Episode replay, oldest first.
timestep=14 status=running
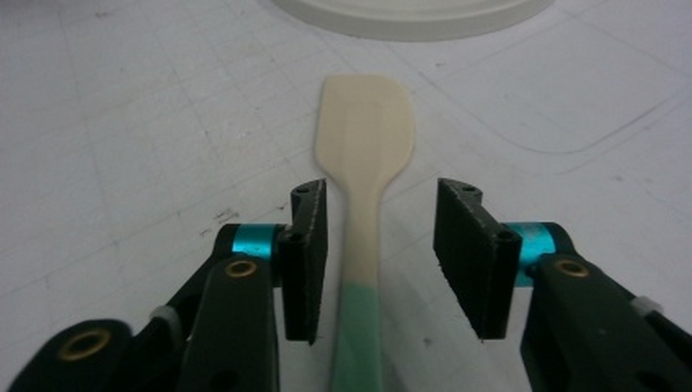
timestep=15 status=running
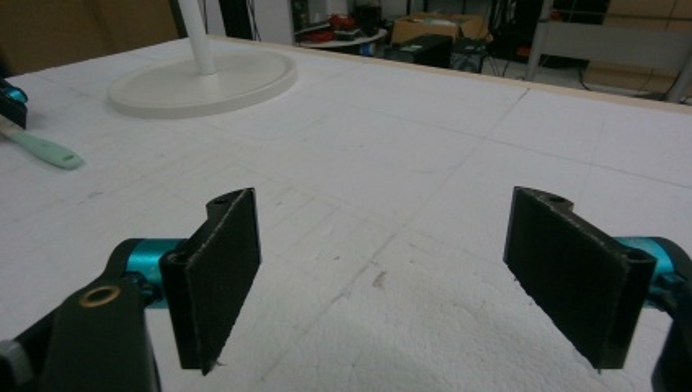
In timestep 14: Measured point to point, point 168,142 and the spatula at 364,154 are eighty-seven millimetres apart.
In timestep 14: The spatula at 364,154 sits one hundred forty-seven millimetres from the camera.
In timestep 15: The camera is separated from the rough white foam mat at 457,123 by three hundred one millimetres.
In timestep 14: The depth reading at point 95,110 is one hundred seventy-two millimetres.
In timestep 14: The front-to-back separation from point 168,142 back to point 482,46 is twenty-eight millimetres.
